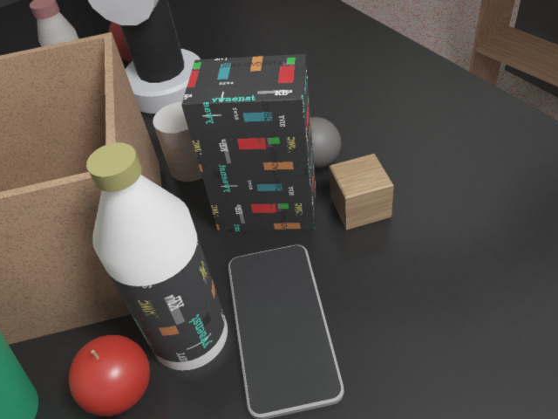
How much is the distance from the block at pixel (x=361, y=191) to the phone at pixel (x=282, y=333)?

About 0.151 metres.

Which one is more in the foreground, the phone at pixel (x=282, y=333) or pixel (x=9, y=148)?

The phone at pixel (x=282, y=333).

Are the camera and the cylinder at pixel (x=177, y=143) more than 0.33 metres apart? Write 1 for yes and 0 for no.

1

